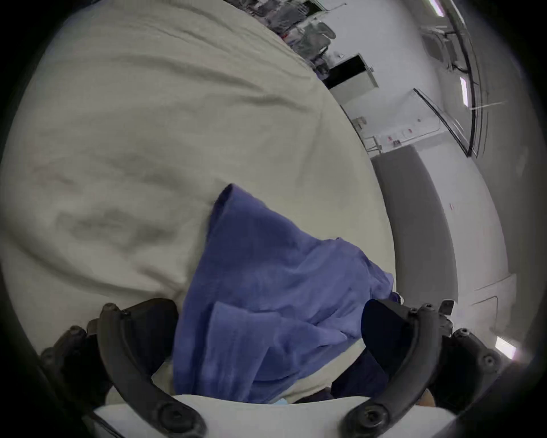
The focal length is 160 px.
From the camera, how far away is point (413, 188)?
3.335ft

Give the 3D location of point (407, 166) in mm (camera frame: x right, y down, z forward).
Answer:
(1217, -487, 1102)

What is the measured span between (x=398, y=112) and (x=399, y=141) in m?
1.325

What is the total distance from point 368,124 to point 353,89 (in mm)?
1825

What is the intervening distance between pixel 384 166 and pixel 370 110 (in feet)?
20.704

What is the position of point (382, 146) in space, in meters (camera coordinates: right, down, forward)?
(4.830, -3.269, 5.678)

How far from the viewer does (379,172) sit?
130.6cm

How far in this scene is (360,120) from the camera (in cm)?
561.8

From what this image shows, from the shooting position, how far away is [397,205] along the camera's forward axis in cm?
109.6

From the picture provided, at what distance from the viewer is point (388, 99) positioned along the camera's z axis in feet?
13.934

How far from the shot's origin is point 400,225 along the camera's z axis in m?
1.027

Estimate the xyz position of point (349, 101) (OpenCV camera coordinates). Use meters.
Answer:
(3.073, -4.789, 4.976)

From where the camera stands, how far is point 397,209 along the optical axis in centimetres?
108.8

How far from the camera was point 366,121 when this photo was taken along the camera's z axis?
5572 mm

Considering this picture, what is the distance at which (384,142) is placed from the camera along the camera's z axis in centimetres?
562.8
